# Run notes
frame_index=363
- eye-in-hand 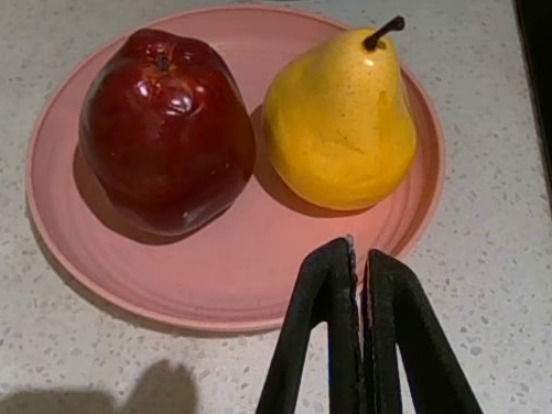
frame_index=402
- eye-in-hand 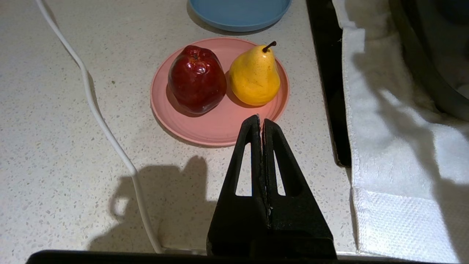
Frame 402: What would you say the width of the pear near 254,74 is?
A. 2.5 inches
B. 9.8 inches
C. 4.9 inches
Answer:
A
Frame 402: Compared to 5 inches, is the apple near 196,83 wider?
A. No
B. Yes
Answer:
A
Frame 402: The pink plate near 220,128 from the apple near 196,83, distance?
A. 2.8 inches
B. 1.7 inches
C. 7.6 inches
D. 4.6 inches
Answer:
A
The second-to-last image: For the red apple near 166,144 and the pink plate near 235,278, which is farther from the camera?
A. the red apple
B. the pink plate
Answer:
B
